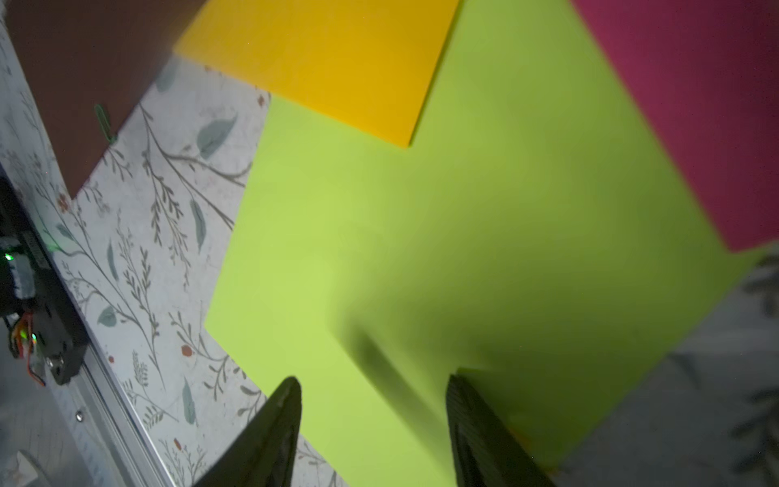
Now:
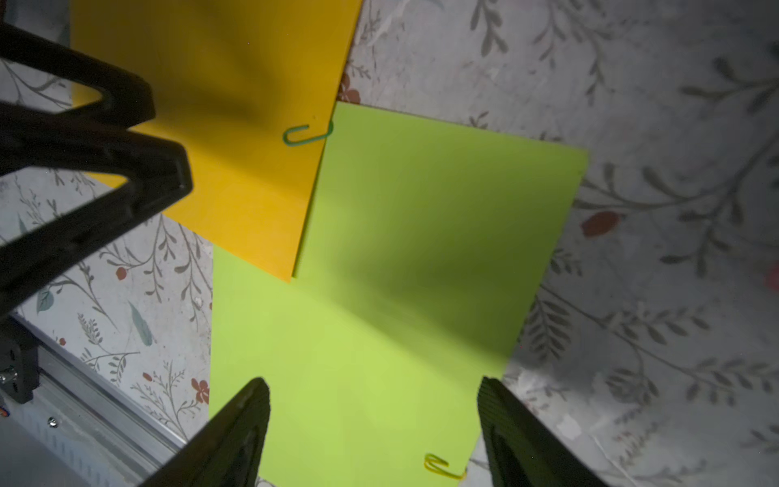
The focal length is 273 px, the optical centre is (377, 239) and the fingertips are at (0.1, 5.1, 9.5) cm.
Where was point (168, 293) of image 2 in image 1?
[226, 399]
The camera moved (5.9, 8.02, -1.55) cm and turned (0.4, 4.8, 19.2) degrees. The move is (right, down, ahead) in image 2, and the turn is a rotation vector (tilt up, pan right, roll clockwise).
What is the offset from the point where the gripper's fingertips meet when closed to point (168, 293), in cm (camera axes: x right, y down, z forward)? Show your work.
Match in image 1: (226, 399)
Lens distortion: small
Corrected for the turn = (226, 399) rotated by (-0.4, -4.8, -19.2) degrees = (260, 455)
Disparity in y = 455 - 293 = 162 px
Pixels from centre = 455 - 239 = 216 px
Depth = (focal length * move down - pixels from centre * move ahead) / disparity = (273 * 8.02 - 216 * (-1.55)) / 162 = (2189.46 - (-334.8)) / 162 = 2524.26 / 162 = 15.6 cm
Right of the camera: about -11.9 cm
Down from the camera: about 2.9 cm
From the fingertips = (right, down, depth) - fingertips = (-11.9, 2.9, 15.6) - (0.1, 5.1, 9.5) = (-12.0, -2.2, 6.1) cm
If I closed now, would that point be between the fingertips? no
